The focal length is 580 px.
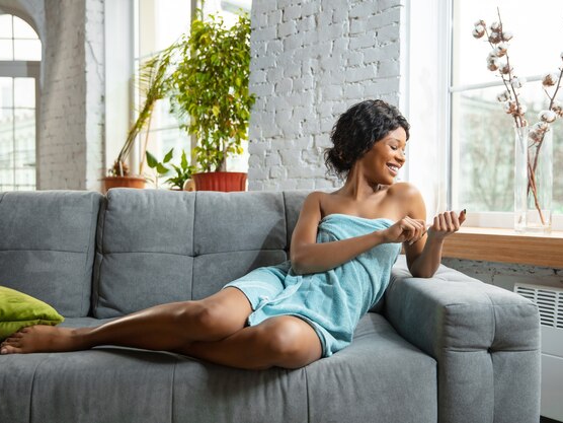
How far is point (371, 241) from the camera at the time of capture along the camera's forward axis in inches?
65.5

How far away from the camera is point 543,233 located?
7.08 feet

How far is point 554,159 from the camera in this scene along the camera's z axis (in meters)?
2.42

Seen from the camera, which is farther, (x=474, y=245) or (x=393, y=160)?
(x=474, y=245)

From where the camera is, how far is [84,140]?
15.9 ft

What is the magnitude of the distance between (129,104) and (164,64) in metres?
0.93

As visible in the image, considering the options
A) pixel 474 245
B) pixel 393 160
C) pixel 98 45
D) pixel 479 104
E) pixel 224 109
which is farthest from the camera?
pixel 98 45

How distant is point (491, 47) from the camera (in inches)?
105

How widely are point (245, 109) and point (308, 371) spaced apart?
2.39m

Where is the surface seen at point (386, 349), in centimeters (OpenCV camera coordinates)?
(27, 36, 152)

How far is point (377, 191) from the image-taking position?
6.32 feet

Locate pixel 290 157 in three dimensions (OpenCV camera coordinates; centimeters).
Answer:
(5, -30, 321)

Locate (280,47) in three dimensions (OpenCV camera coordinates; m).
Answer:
(0.00, -0.92, 3.26)

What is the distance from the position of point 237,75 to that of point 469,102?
144 cm

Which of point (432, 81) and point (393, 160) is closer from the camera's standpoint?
point (393, 160)

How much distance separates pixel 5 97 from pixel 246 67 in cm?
319

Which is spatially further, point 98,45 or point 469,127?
point 98,45

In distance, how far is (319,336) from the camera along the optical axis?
149 centimetres

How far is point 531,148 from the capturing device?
7.45 ft

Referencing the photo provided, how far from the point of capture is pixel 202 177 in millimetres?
3503

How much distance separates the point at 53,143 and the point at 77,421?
14.1 feet

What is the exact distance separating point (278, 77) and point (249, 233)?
4.86 ft

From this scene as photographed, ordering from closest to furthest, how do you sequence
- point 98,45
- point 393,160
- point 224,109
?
point 393,160 → point 224,109 → point 98,45
